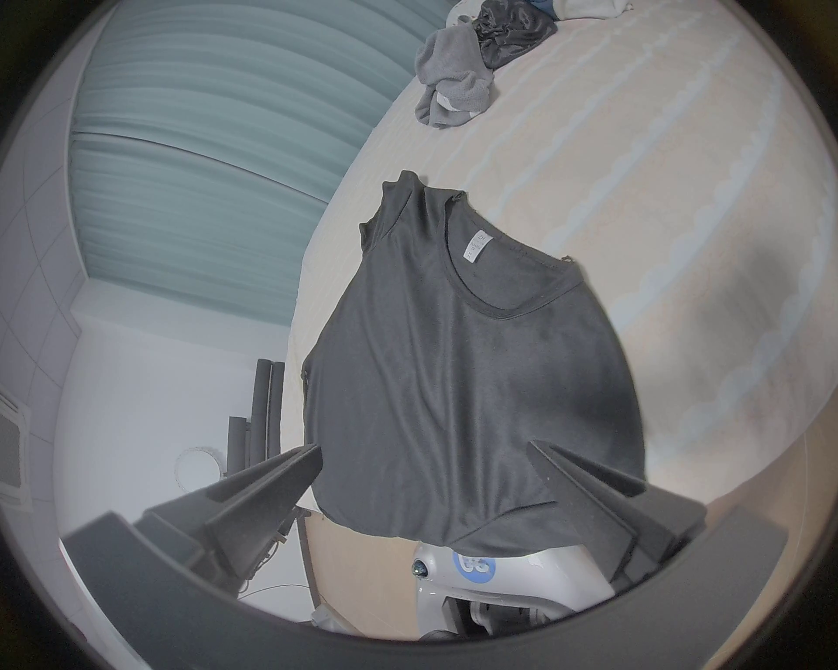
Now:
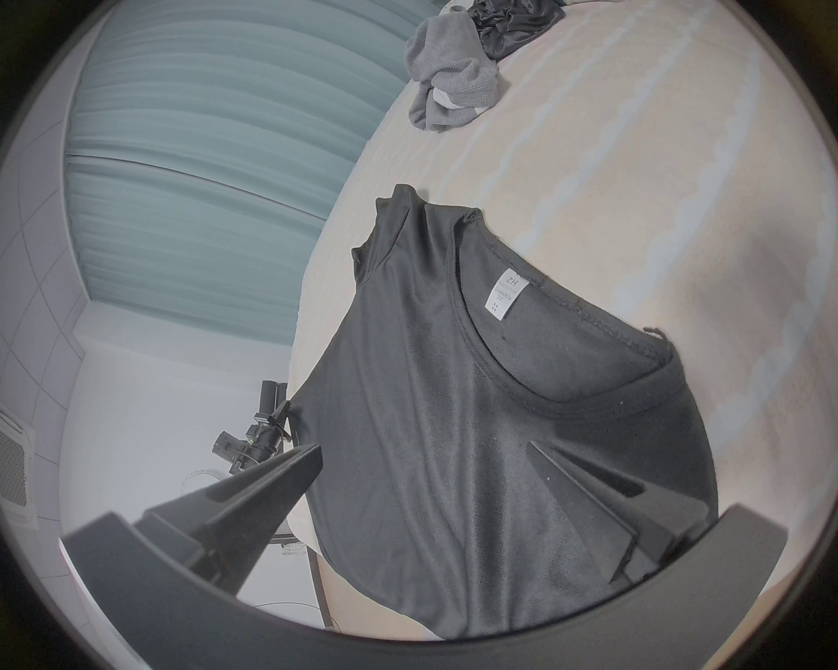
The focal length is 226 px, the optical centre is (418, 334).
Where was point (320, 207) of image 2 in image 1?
[321, 189]
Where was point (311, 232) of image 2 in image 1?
[312, 211]
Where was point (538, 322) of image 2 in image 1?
[497, 261]
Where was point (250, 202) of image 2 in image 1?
[254, 182]
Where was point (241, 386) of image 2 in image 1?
[237, 364]
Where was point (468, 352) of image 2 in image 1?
[450, 287]
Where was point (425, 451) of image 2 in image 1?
[417, 366]
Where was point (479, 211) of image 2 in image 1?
[464, 192]
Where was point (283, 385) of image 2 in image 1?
[279, 362]
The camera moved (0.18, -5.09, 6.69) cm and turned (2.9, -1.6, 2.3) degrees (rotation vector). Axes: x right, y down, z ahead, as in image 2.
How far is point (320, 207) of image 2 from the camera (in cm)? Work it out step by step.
In image 1: (321, 189)
Lens distortion: too large to triangulate
Depth by eye ≈ 132.5 cm
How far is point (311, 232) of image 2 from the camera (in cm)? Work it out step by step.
In image 1: (312, 211)
Lens distortion: too large to triangulate
Depth by eye ≈ 145.7 cm
